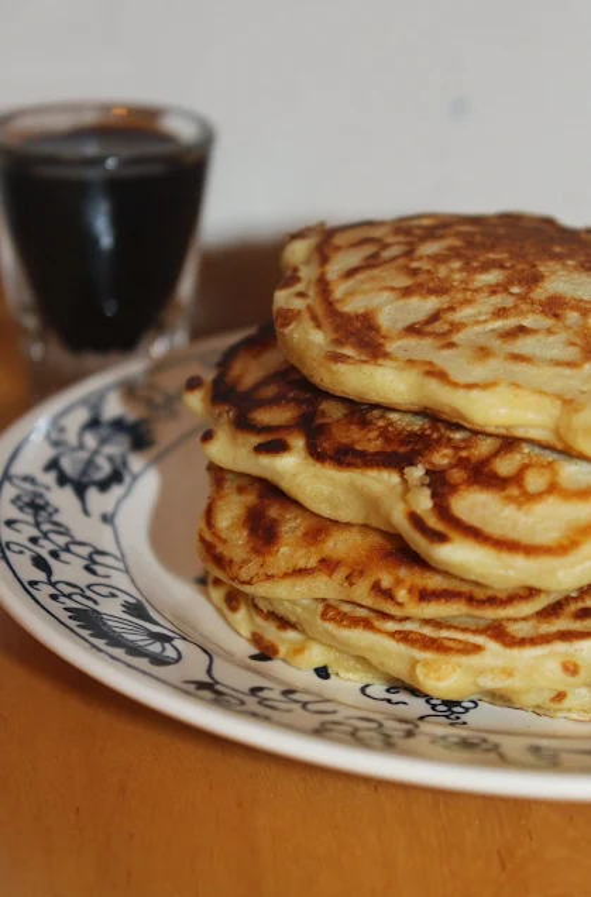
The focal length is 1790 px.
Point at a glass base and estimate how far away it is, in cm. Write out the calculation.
Pixel: (89, 363)
Edge pixels: (30, 368), (189, 339)
Size in the image = √((189 − 30)² + (368 − 339)²) = 162 px
Physical size ≈ 4.2 cm
Depth = focal length × physical size / size in the image = 1790 × 4.2 / 162 = 46.4 cm
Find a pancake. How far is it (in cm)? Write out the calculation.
Pixel: (333, 559)
Edge pixels: (203, 519), (542, 607)
Size in the image = √((542 − 203)² + (607 − 519)²) = 350 px
Physical size ≈ 6.3 cm
Depth = focal length × physical size / size in the image = 1790 × 6.3 / 350 = 32.2 cm
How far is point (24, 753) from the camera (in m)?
0.318
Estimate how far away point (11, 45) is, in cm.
47.1
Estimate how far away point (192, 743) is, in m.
0.318
